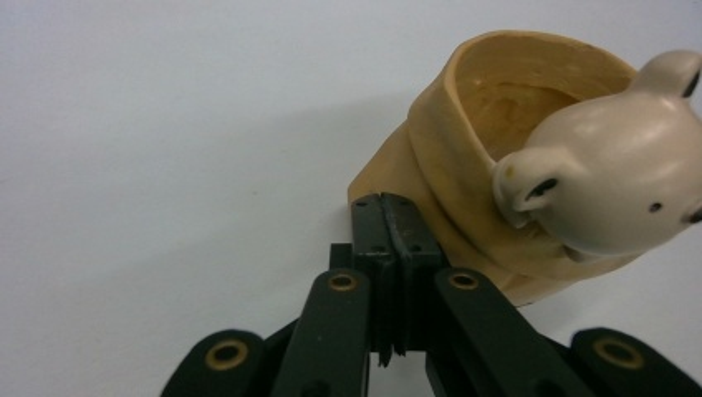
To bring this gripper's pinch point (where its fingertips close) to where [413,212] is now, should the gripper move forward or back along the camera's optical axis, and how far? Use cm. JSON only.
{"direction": "back", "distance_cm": 1.9}

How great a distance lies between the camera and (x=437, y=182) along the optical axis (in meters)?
0.090

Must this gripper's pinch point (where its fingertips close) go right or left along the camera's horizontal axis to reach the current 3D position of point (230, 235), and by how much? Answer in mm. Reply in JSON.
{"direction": "left", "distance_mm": 55}

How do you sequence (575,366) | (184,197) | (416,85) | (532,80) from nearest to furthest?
(575,366), (532,80), (184,197), (416,85)

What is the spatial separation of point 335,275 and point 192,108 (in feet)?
0.415

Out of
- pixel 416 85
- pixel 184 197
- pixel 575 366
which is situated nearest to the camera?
pixel 575 366

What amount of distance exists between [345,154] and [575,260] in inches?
4.26

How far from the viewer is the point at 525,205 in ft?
0.238

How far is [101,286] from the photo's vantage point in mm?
118

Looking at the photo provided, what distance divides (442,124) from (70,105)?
0.156 metres

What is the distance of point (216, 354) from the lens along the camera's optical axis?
0.058 meters

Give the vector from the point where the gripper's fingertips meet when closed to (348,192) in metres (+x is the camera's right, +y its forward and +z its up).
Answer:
(-0.011, 0.040, 0.010)

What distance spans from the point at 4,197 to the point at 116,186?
3.4cm

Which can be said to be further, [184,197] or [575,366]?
[184,197]

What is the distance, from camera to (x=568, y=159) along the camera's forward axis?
0.227 ft

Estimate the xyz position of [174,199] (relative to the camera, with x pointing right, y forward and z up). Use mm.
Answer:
(-69, 139, 0)

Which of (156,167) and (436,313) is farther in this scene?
(156,167)

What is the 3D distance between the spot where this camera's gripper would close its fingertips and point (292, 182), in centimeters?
5.6

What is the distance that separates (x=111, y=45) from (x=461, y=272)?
191 millimetres

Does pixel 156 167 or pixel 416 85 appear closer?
pixel 156 167

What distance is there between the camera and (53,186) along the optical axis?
0.430ft

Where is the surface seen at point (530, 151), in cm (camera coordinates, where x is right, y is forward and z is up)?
(3.6, 7.1, 0.9)

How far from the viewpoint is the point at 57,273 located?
0.384 ft

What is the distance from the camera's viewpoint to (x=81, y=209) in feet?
0.424

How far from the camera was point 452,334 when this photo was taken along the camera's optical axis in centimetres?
6.3

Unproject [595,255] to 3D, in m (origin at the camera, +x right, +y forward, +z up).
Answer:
(0.056, 0.082, -0.013)

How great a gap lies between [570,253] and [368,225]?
48 mm
